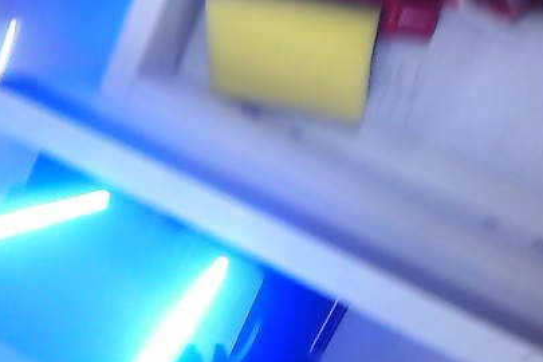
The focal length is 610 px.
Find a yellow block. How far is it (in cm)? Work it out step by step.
Location: (283, 50)
Edge pixels: (208, 41), (369, 64)
Size in pixels = √((369 - 208)² + (64 - 41)²) = 163 px
Physical size ≈ 9.9 cm
Depth = focal length × physical size / size in pixels = 610 × 9.9 / 163 = 37.0 cm
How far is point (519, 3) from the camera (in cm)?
35.1
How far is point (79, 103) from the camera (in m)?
0.329
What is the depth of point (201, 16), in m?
0.413
